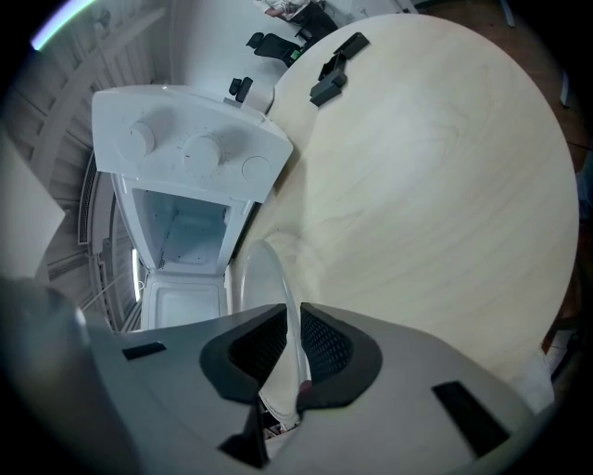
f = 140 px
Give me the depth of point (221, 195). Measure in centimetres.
21.0 centimetres

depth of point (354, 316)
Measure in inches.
3.2 inches

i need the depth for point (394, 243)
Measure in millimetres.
76 millimetres

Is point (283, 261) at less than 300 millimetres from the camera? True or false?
True

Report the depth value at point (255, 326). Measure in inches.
2.9 inches

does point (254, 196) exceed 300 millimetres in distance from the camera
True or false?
False

